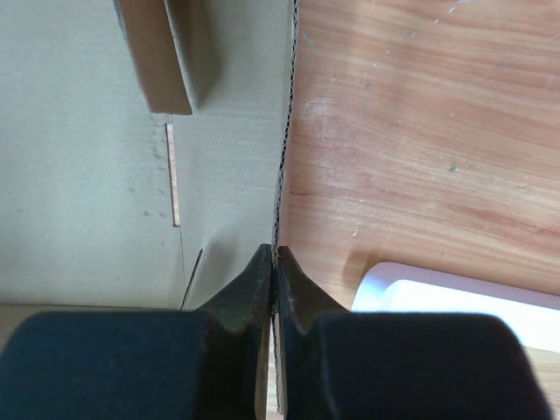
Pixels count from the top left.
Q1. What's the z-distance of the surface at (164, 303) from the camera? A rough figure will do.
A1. 0.22 m

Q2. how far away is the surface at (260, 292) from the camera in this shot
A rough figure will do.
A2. 0.09 m

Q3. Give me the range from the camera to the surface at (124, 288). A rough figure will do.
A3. 0.21 m

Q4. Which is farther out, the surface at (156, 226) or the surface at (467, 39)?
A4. the surface at (156, 226)

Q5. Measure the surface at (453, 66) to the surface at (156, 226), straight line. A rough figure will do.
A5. 0.18 m

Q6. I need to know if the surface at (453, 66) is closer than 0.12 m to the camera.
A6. no

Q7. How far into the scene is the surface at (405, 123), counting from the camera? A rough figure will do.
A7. 0.18 m

